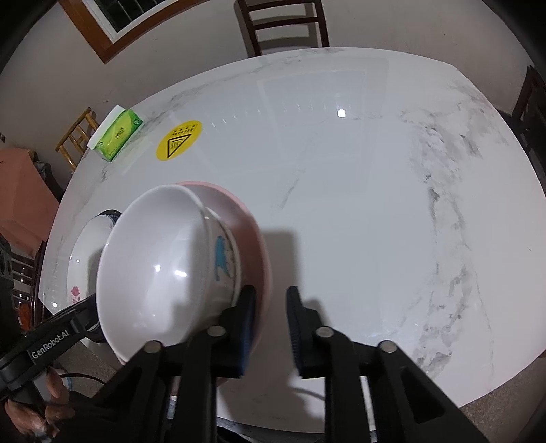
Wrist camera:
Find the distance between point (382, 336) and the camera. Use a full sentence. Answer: From the lens, point (382, 336) is about 14.4 cm away.
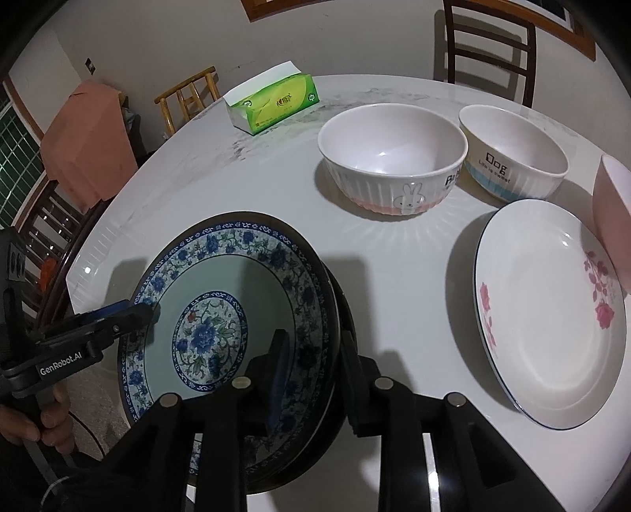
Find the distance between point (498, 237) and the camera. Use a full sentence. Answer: From the lens, point (498, 237) is about 13.0 cm away.
